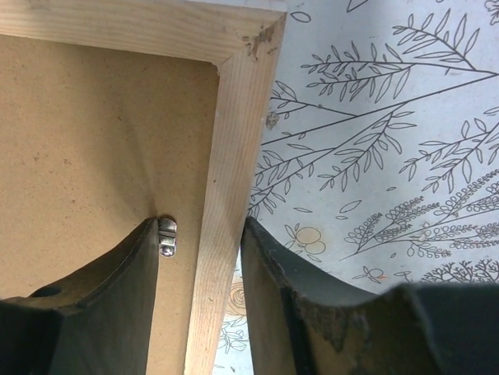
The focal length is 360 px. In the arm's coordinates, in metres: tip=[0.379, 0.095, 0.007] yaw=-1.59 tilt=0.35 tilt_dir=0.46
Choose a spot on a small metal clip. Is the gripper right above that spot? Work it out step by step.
Small metal clip: at (167, 224)
Spot straight below the gripper: (200, 221)
Error right in the image ≈ -0.015 m
Error up in the image ≈ -0.003 m
Image right, in the arm's axes = (cos(yaw), sin(yaw)) = (cos(-1.59), sin(-1.59)) = (-0.019, -1.000)
Image up, in the arm's axes = (-sin(yaw), cos(yaw)) = (1.000, -0.019)
Move = error right × image right + error up × image up = -0.015 × (-0.019, -1.000) + (-0.003) × (1.000, -0.019) = (-0.003, 0.015) m
New position = tip + move = (0.379, 0.095) + (-0.003, 0.015) = (0.376, 0.110) m
Distance to move = √((-0.003)² + 0.015²) = 0.015 m
Lined up (within 0.02 m)? 0.015 < 0.02, so yes
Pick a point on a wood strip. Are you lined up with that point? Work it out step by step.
Wood strip: at (137, 18)
Spot straight below the gripper: (200, 221)
Error right in the image ≈ -0.018 m
Error up in the image ≈ 0.080 m
Image right, in the arm's axes = (cos(yaw), sin(yaw)) = (cos(-1.59), sin(-1.59)) = (-0.019, -1.000)
Image up, in the arm's axes = (-sin(yaw), cos(yaw)) = (1.000, -0.019)
Move = error right × image right + error up × image up = -0.018 × (-0.019, -1.000) + 0.080 × (1.000, -0.019) = (0.080, 0.016) m
New position = tip + move = (0.379, 0.095) + (0.080, 0.016) = (0.459, 0.111) m
Distance to move = √(0.080² + 0.016²) = 0.082 m
Lined up (within 0.02 m)? 0.082 ≥ 0.02, so no
